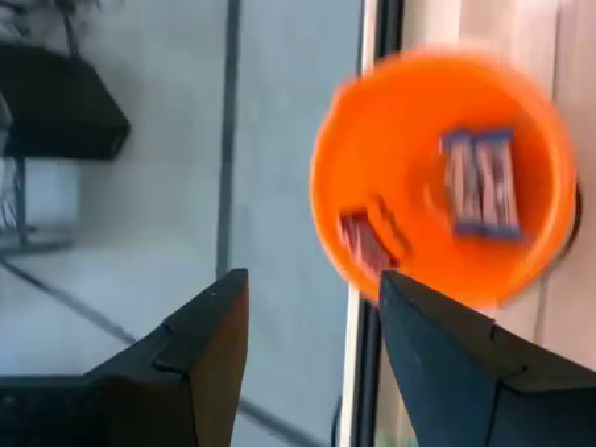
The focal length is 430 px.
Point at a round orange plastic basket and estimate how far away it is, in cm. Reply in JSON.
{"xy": [429, 91], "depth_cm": 30.6}
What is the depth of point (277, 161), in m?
1.593
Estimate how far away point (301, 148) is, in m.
1.521
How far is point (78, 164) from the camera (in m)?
2.560
